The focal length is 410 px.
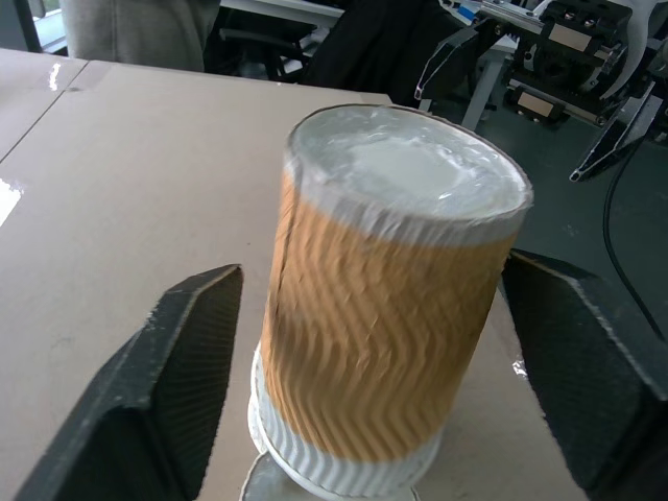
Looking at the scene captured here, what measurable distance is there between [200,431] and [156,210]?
10.85 inches

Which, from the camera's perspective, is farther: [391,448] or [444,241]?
[391,448]

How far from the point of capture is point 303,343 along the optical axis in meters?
0.09

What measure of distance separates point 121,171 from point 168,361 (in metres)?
0.34

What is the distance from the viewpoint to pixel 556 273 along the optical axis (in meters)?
0.08

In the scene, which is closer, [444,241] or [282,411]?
[444,241]

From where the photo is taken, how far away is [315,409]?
96mm

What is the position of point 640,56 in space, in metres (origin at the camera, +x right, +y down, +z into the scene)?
(0.156, -0.099, 0.207)

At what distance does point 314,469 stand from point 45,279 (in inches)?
9.07

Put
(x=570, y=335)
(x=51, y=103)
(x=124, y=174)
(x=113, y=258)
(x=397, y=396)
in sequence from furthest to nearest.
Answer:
1. (x=51, y=103)
2. (x=124, y=174)
3. (x=113, y=258)
4. (x=397, y=396)
5. (x=570, y=335)

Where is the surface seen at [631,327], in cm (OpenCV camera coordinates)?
(4.5, 1.2, 6.2)

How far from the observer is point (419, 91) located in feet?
0.69

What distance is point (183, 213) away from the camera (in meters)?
0.32

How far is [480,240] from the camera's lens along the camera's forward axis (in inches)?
3.05

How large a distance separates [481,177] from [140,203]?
0.29 meters

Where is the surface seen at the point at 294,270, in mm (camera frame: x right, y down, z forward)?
(-8, 4, 85)

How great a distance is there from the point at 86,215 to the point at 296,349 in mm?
279

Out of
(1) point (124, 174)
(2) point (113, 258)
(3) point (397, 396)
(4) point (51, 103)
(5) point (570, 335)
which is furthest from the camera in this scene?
(4) point (51, 103)

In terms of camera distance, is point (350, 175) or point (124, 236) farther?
point (124, 236)

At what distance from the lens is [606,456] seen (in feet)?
0.21

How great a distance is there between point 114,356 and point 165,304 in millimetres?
13

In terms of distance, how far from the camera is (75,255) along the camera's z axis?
27.2cm

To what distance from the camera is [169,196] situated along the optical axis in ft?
1.08
